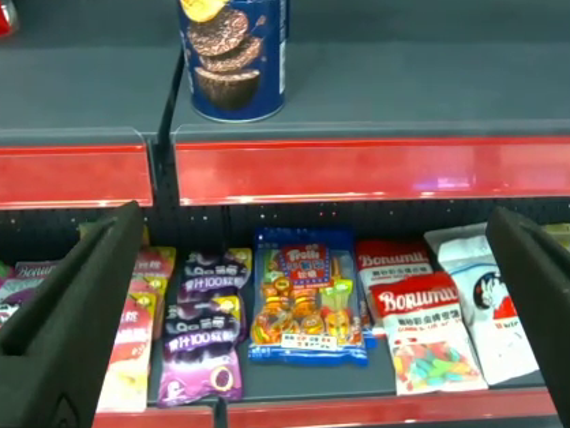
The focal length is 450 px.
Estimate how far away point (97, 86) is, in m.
0.330
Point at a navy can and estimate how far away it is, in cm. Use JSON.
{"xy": [232, 17], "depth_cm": 24.9}
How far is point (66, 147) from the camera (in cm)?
28.2
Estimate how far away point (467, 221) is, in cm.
77.6
